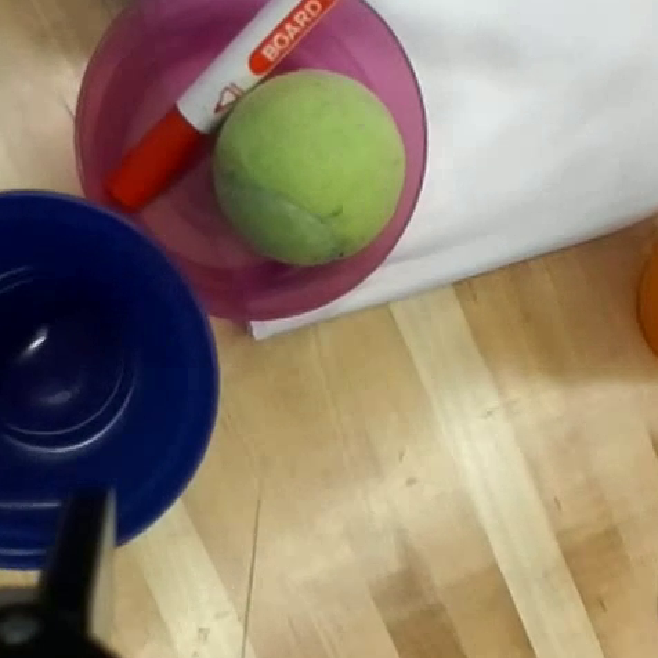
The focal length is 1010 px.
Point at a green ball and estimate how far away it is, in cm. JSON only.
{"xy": [311, 151], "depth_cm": 32.3}
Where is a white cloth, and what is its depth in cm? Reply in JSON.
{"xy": [655, 61], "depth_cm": 39.9}
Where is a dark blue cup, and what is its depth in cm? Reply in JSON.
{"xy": [22, 379], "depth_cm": 28.5}
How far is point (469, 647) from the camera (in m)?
0.420
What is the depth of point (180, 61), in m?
0.355
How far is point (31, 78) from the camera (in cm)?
38.0
